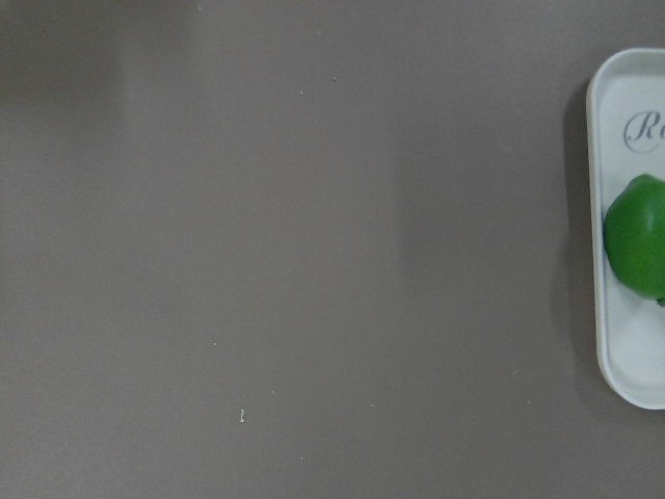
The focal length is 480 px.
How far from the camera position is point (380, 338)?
0.289m

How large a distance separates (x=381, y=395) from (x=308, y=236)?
0.341ft

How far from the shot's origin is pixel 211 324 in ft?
0.917

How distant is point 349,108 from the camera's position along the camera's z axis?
0.966ft

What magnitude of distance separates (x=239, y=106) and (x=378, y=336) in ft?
0.525

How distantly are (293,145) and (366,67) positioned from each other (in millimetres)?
67

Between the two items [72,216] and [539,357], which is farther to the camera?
[539,357]

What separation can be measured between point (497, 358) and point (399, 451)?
0.267 ft

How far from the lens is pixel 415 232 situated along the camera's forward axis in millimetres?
294

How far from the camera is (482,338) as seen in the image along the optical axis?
29.5 centimetres

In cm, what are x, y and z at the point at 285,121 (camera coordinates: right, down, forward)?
(-2.9, -7.9, 29.0)

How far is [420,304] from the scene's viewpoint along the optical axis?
292 mm

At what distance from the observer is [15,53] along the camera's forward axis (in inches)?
10.92

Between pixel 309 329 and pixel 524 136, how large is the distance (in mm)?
180

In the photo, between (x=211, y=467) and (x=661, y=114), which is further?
(x=661, y=114)

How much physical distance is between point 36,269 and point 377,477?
0.229 metres

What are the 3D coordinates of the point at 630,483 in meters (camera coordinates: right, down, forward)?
(0.185, 0.144, 0.299)

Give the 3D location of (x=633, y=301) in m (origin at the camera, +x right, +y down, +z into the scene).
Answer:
(0.189, 0.031, 0.304)

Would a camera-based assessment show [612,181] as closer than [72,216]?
No

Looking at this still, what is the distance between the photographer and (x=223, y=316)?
280 mm

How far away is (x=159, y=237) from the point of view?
0.916 feet
